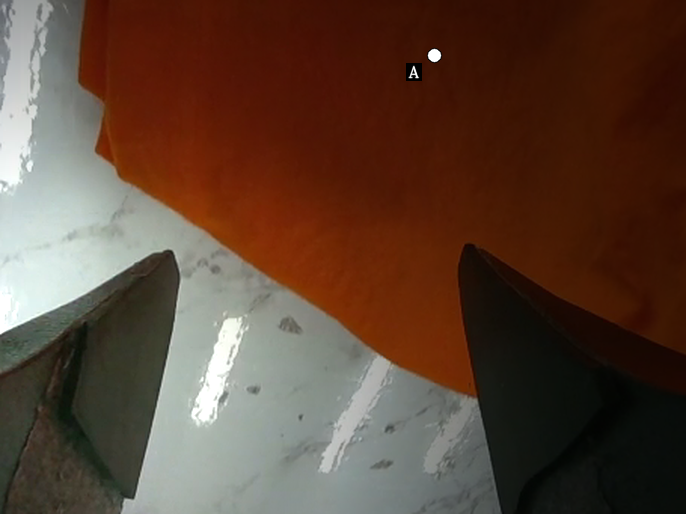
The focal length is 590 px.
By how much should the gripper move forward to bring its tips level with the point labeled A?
0.048 m.
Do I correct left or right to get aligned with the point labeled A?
Right.
